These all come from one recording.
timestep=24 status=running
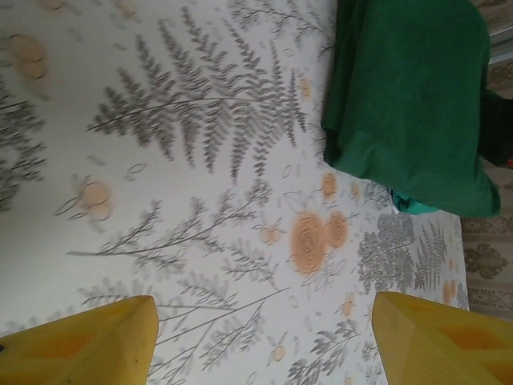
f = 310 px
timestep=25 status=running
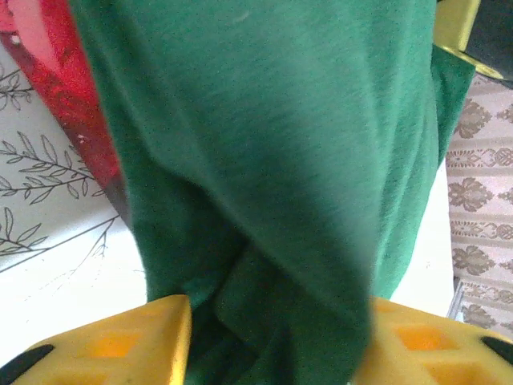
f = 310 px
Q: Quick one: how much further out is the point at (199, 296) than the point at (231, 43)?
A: about 31 mm
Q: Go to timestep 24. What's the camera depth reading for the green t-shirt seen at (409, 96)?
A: about 267 mm
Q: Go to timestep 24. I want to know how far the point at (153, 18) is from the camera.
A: about 157 mm
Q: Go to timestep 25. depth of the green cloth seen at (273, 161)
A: about 68 mm
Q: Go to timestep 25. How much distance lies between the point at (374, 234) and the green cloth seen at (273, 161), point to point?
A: about 29 mm
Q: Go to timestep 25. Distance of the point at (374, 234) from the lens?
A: about 72 mm
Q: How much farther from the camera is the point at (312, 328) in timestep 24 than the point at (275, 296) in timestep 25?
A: 141 mm
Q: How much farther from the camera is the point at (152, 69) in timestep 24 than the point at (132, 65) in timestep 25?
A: 77 mm
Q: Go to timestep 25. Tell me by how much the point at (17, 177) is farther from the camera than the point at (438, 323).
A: about 34 mm
